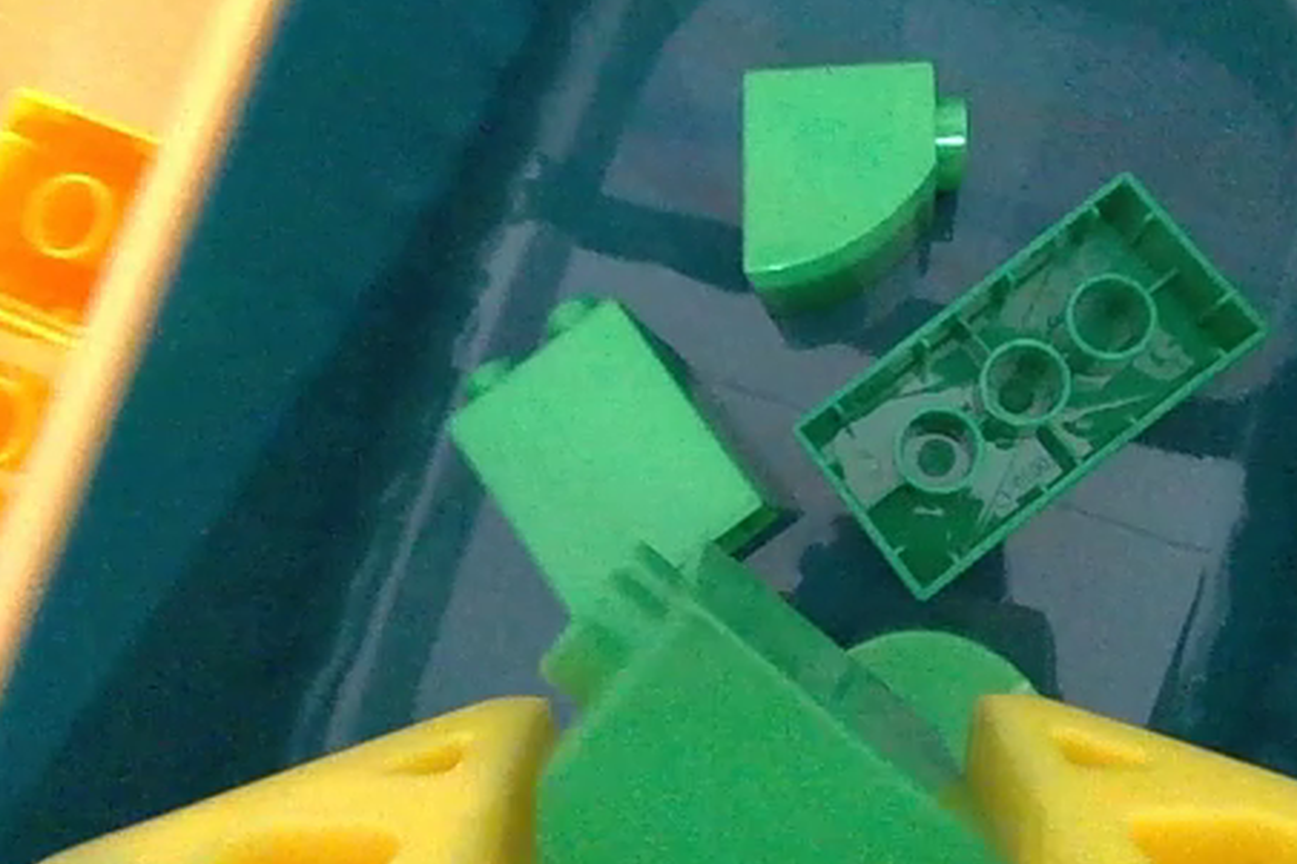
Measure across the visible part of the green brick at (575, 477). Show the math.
Real size ≈ 3.2 cm
Edges: (509, 522), (693, 399)
Size in pixels = √((693 - 509)² + (522 - 399)²) = 221 px
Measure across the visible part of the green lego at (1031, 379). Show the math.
Real size ≈ 6.3 cm
Edges: (856, 515), (1199, 250)
Size in pixels = √((1199 - 856)² + (515 - 250)²) = 433 px
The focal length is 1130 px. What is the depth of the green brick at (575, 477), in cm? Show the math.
Distance from the camera = focal length × real size / size in pixels = 1130 × 3.2 / 221 = 16.4 cm
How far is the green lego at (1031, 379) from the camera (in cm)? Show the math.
Distance from the camera = focal length × real size / size in pixels = 1130 × 6.3 / 433 = 16.4 cm
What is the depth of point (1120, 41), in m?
0.195
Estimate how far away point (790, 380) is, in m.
0.192
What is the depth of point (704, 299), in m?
0.197
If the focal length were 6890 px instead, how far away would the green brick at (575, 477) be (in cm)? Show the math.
Distance from the camera = focal length × real size / size in pixels = 6890 × 3.2 / 221 = 99.8 cm
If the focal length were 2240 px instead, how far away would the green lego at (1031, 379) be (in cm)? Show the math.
Distance from the camera = focal length × real size / size in pixels = 2240 × 6.3 / 433 = 32.6 cm
